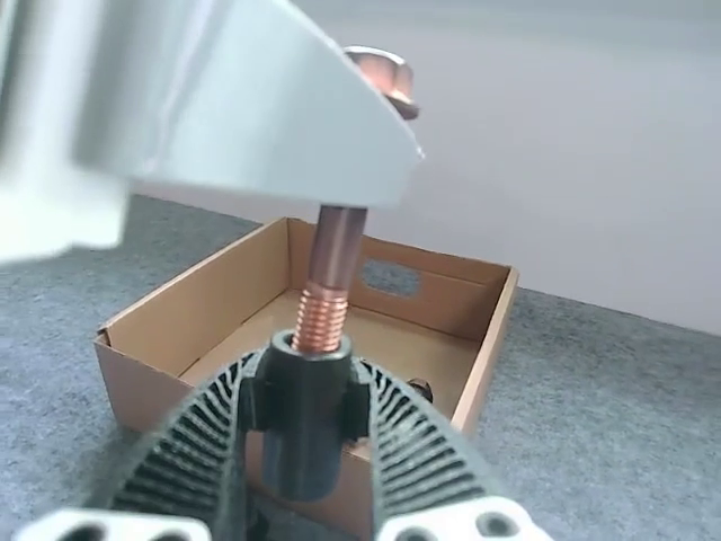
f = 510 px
### Tell me the distance from the viewpoint to the cardboard box at column 142, row 328. No need to be exact.
28 cm.

### What's the camera depth reading for the point at column 318, row 353? No need to be exact.
11 cm.

### Estimate depth: the point at column 496, row 195. No need to be exact.
43 cm.

### What's the range from the camera to the point at column 597, row 283? No need to be exact.
43 cm.

### Is the point at column 450, row 503 more than 6 cm from where the picture was taken?
Yep.

### distance camera the dark sleeve at column 301, row 441
No need to be exact.
11 cm.

### Is the distance from the camera to the point at column 134, row 317 greater than the distance to the point at column 544, row 185?
Nope.

